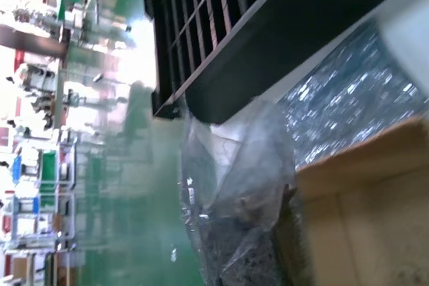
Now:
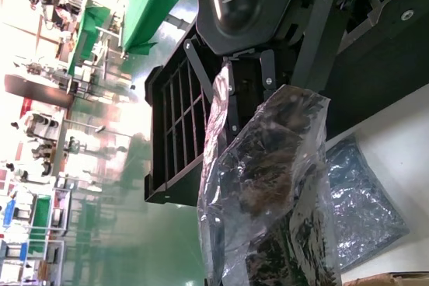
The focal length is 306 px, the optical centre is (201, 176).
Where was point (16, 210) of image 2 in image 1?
[23, 166]
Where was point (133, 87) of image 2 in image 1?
[128, 29]
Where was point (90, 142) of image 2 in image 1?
[89, 94]
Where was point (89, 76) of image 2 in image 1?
[81, 21]
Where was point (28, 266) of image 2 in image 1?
[42, 219]
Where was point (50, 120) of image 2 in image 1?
[45, 71]
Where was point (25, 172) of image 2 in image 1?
[27, 128]
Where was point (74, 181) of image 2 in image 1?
[77, 134]
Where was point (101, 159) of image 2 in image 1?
[102, 111]
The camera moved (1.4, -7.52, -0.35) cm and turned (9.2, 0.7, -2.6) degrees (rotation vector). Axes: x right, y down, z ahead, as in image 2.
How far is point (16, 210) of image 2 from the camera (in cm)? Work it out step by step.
In image 1: (23, 166)
Lens distortion: small
With the camera's turn undone = (23, 166) rotated by (-9.2, -0.7, 2.6) degrees = (16, 207)
Disparity in y = 207 - 210 = -3 px, too small to triangulate
Depth by eye ≈ 595.7 cm
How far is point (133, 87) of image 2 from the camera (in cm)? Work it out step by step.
In image 1: (128, 29)
Lens distortion: small
With the camera's turn undone = (128, 29) rotated by (-9.2, -0.7, 2.6) degrees = (134, 82)
Disparity in y = 82 - 87 = -5 px, too small to triangulate
Depth by eye ≈ 463.8 cm
